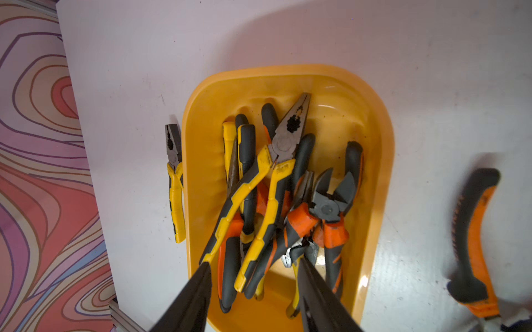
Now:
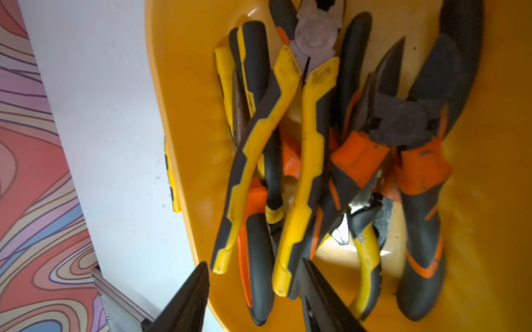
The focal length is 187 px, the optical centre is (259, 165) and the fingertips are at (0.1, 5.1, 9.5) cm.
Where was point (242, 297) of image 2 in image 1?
[216, 290]
